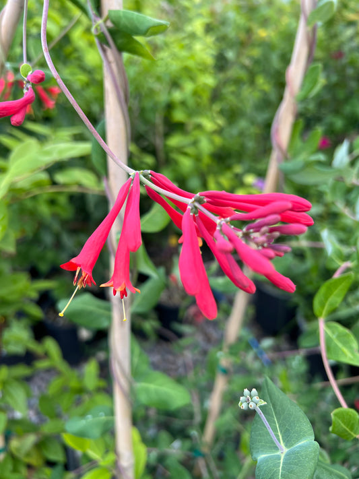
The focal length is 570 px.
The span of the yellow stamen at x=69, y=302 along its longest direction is 16mm.
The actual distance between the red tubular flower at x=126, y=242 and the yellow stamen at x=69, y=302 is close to 64mm.
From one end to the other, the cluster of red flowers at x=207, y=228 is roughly 99mm.
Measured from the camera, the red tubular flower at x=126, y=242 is 226mm away.
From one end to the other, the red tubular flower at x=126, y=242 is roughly 51mm.
